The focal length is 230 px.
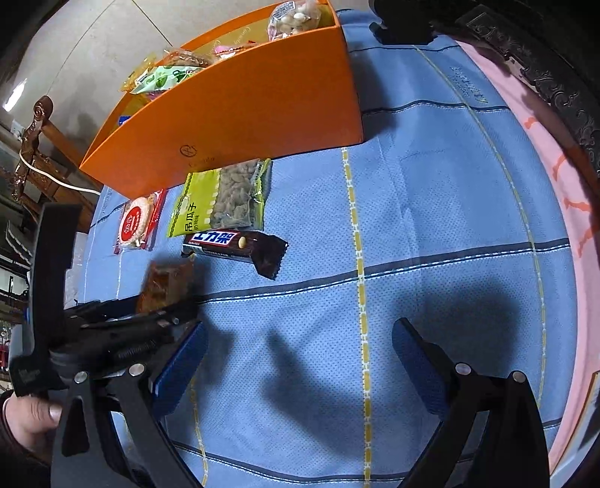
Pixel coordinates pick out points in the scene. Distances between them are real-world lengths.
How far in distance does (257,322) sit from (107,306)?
0.128m

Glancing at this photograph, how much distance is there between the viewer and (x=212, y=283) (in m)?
0.190

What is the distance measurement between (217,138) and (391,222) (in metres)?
0.164

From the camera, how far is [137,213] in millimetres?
246

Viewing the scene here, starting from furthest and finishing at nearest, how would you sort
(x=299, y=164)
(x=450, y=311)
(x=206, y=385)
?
(x=299, y=164), (x=206, y=385), (x=450, y=311)

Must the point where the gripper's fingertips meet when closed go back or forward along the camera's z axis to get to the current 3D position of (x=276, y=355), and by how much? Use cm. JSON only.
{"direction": "forward", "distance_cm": 2.6}

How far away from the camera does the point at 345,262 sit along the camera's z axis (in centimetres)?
16.2

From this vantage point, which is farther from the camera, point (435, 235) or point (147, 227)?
point (147, 227)

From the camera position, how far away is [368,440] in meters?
0.119

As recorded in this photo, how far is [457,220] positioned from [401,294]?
0.073 m

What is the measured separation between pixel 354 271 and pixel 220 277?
4.35 inches

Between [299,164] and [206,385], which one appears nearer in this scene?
[206,385]

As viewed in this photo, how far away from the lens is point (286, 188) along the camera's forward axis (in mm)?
197

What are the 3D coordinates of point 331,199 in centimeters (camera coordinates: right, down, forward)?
(2.4, -4.5, 18.1)

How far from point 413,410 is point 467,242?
0.411 ft

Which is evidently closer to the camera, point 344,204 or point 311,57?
point 311,57

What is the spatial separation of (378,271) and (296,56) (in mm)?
154

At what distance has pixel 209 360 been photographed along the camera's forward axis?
170 mm

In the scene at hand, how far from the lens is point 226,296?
182 millimetres

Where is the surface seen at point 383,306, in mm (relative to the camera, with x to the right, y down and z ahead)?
(55, 34, 145)

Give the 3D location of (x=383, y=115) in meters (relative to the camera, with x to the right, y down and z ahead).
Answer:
(0.083, -0.142, 0.192)

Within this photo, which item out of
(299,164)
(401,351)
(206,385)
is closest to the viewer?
(401,351)

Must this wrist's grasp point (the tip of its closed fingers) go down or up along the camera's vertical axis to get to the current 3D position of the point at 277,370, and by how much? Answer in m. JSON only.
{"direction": "down", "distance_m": 0.046}

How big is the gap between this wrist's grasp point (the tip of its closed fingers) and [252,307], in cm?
5.8

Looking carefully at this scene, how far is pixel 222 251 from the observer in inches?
7.11

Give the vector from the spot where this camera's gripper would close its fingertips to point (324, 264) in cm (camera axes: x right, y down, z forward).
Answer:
(1.6, -3.1, 3.7)

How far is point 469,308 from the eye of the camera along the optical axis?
0.125 meters
